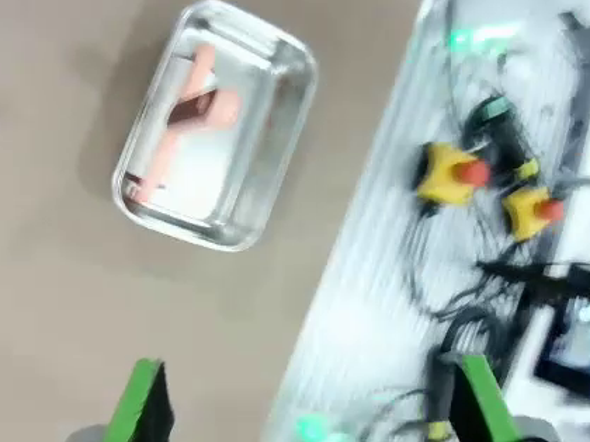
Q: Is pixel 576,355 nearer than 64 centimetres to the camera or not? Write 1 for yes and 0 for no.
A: 0
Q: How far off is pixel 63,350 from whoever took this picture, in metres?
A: About 0.405 metres.
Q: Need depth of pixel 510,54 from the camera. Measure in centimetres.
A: 75.8 centimetres.
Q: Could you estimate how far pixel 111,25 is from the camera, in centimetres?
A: About 38.7 centimetres.
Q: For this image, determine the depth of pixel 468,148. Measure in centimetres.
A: Roughly 78.1 centimetres from the viewpoint.
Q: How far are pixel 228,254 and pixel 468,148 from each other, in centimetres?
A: That's roughly 48.4 centimetres.
